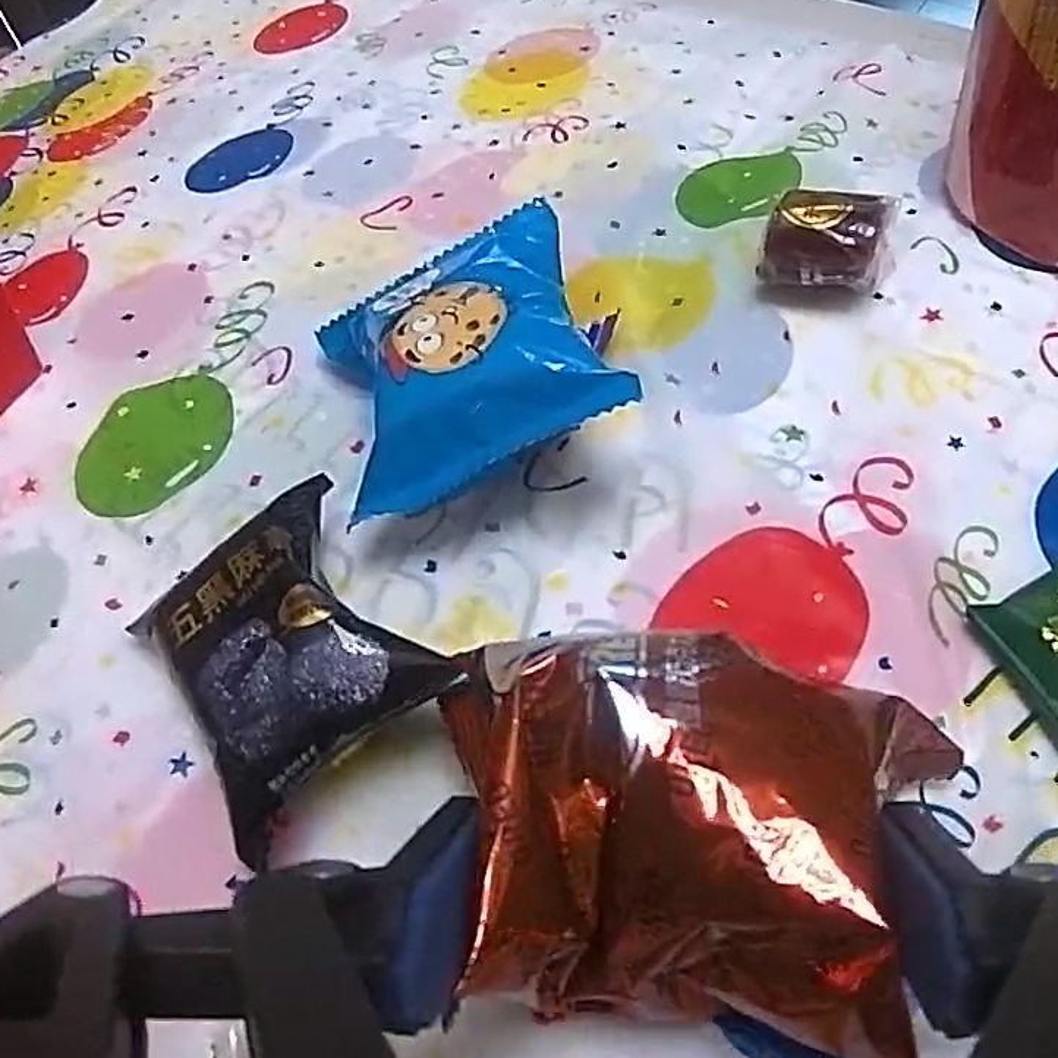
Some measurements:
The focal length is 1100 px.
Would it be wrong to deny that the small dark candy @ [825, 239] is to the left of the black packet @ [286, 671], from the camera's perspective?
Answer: No
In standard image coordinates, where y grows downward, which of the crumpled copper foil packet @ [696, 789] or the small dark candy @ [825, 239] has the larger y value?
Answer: The crumpled copper foil packet
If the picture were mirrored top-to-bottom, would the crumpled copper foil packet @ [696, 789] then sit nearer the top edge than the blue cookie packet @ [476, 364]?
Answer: Yes
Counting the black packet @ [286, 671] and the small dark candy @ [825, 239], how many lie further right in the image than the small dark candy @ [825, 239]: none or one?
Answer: None
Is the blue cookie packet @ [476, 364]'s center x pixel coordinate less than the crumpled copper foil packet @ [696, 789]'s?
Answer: Yes
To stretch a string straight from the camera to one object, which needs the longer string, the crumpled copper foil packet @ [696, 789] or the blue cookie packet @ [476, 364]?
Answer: The blue cookie packet
